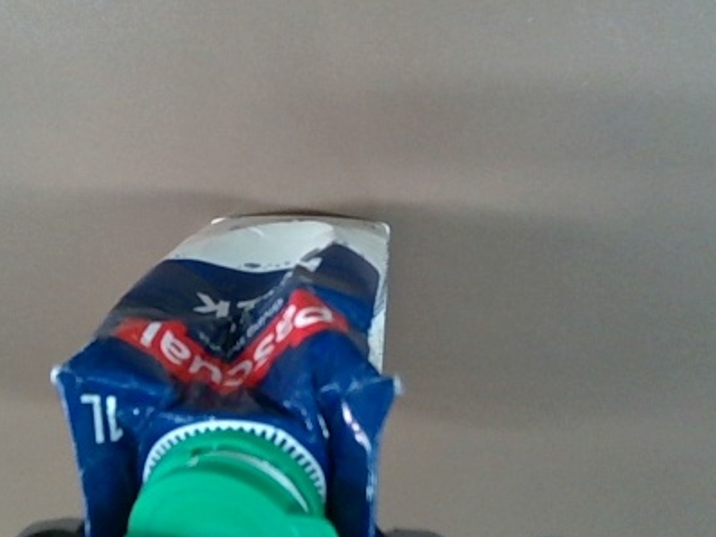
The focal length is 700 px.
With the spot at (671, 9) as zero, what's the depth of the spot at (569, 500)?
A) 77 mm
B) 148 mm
A

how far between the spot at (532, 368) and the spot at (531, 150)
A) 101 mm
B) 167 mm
A

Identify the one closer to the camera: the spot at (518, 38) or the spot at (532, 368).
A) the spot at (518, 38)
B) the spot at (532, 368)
A

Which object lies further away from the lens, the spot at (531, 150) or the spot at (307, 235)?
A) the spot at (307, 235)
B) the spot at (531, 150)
B

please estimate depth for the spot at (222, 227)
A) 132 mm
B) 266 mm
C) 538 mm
B

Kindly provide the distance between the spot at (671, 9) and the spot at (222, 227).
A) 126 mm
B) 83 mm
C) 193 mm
C

